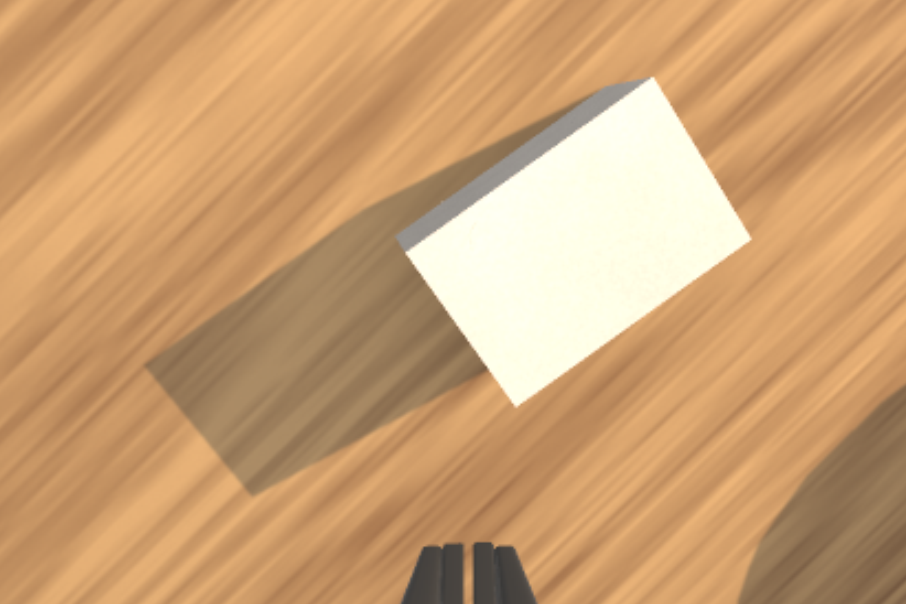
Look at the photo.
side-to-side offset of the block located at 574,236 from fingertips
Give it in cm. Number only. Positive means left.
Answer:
-1.6
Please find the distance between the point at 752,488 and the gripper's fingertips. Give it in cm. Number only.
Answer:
8.2
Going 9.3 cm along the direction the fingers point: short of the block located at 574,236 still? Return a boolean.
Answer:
False
